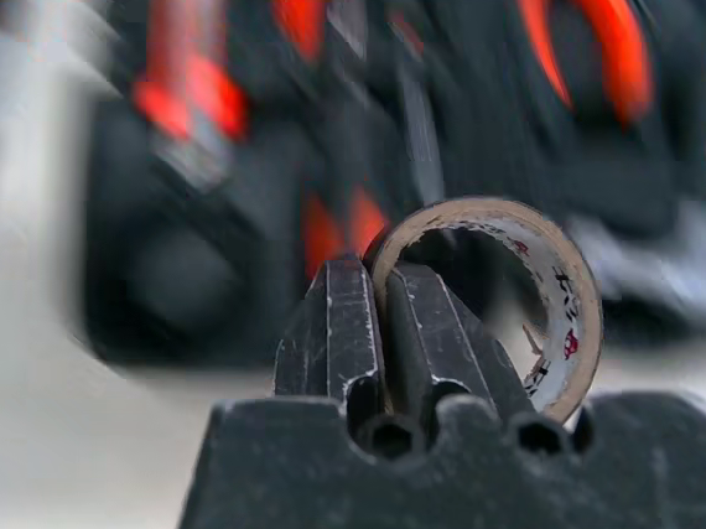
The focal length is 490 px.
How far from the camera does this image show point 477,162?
0.17 m

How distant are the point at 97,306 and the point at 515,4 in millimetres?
192

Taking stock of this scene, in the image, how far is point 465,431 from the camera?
51mm

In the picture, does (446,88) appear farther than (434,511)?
Yes

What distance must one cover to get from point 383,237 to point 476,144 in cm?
9.3

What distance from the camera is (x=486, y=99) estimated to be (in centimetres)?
18.3

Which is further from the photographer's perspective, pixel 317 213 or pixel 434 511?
pixel 317 213

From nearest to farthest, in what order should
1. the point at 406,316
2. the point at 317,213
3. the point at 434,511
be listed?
the point at 434,511 → the point at 406,316 → the point at 317,213

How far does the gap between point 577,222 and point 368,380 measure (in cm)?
13.8

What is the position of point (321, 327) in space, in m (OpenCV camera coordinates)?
(-0.005, 0.009, 0.070)

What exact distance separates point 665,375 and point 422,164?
10.7 centimetres

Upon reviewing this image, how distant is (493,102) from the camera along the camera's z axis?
0.600 ft

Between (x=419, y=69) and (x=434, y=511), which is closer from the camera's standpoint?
(x=434, y=511)

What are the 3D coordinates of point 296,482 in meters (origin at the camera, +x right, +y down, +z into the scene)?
(-0.005, 0.020, 0.045)

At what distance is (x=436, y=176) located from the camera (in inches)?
6.89

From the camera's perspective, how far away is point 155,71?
187 mm

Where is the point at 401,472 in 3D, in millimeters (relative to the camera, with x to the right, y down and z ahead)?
(5, 20, 46)

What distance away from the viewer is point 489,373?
6.3 centimetres

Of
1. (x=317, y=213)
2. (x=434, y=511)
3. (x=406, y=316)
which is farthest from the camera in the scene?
(x=317, y=213)

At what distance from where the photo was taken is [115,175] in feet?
0.57

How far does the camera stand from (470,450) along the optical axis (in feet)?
0.16
